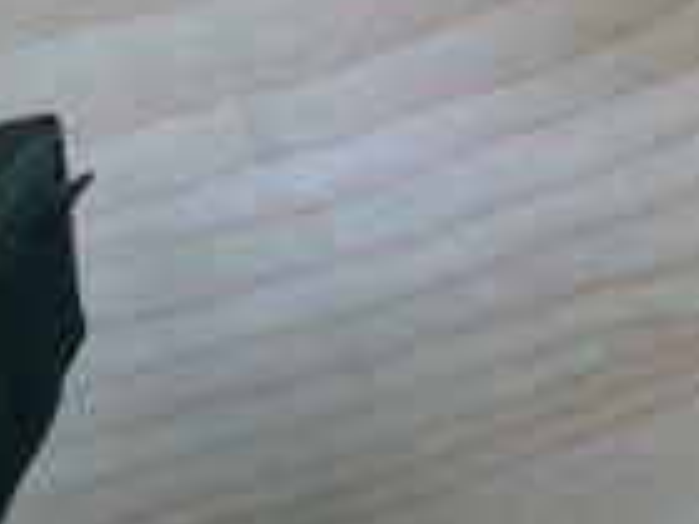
1. Say how far point (406, 421) is from point (616, 222). Report lengths in inches. No need to be exact.
2 inches
2. How much distance separates the camera from point (531, 451)? Report lengths in inches. No need to be exact.
6 inches
3. Which object lies further away from the lens, point (466, 22) or point (406, 421)?
point (466, 22)
